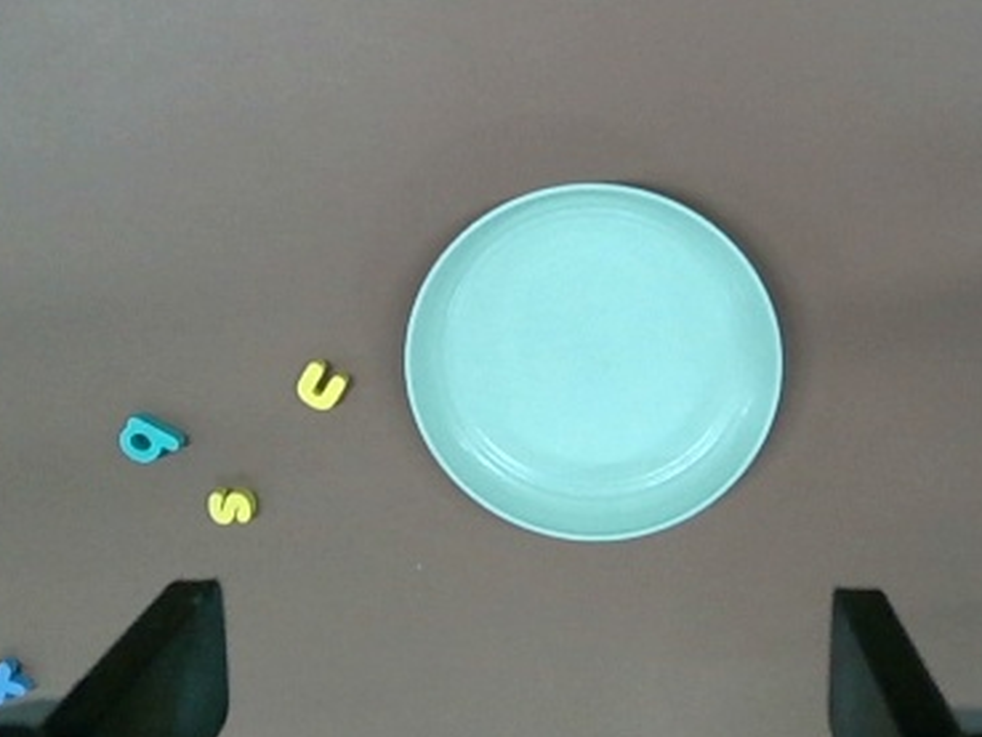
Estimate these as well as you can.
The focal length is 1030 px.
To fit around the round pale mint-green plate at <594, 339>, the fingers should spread twenty centimetres.
